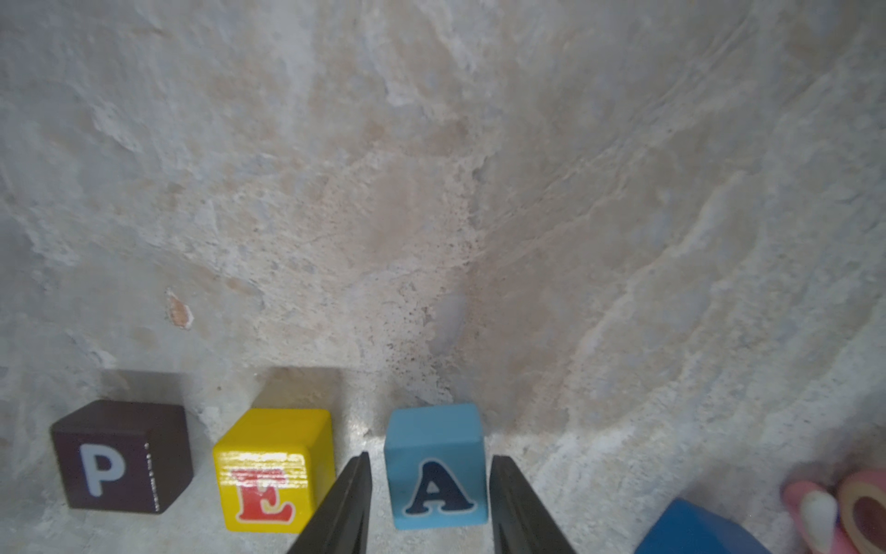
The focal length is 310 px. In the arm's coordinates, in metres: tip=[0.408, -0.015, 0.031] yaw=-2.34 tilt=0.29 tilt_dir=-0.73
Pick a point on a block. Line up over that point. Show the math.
Block: pixel (435, 454)
Where the gripper would land: (431, 471)
Error right in the picture ≈ 0.002 m
Error up in the picture ≈ 0.007 m
Picture right, in the arm's axes = (cos(yaw), sin(yaw)) = (cos(-2.34), sin(-2.34)) = (-0.696, -0.718)
Picture up, in the arm's axes = (-sin(yaw), cos(yaw)) = (0.718, -0.696)
Move = error right * picture right + error up * picture up = 0.002 * (-0.696, -0.718) + 0.007 * (0.718, -0.696) = (0.004, -0.006) m
Target = tip + move = (0.408, -0.015) + (0.004, -0.006) = (0.412, -0.021) m
Length of the move = sqrt(0.004^2 + (-0.006)^2) = 0.007 m
Already lined up (within 0.02 m)? 0.007 < 0.02, so yes
